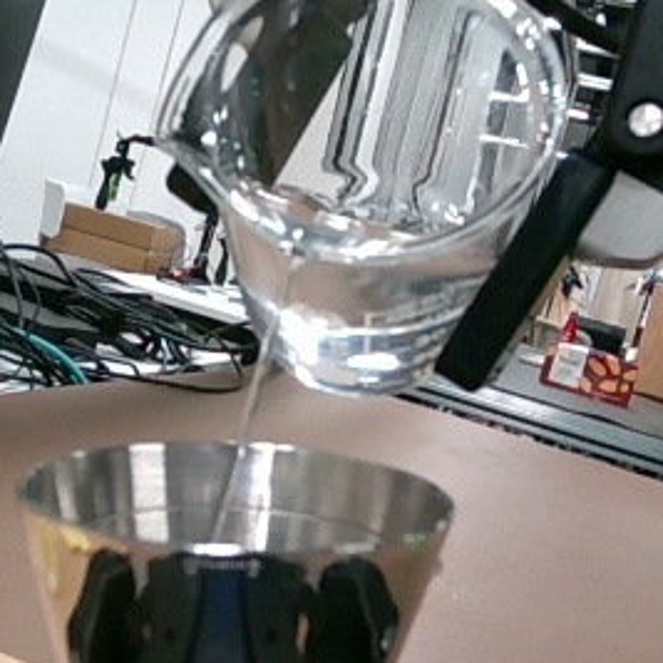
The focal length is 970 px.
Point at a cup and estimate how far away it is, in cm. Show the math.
Position in the image: (363, 110)
Endpoints: (191, 55), (505, 245)
Span in pixels = sqrt((505 - 191)^2 + (245 - 55)^2) = 367 px
True span: about 7.5 cm
Distance = focal length * true span / span in pixels = 970 * 7.5 / 367 = 19.8 cm
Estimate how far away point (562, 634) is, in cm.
53.7
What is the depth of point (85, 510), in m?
0.133
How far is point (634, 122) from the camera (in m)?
0.159
